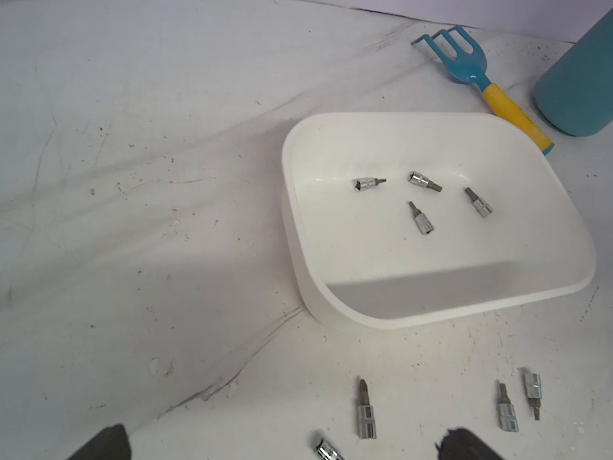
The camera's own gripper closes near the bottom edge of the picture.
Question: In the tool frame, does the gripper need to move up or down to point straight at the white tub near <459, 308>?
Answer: down

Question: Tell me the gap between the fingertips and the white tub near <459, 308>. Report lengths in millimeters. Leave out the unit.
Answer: 160

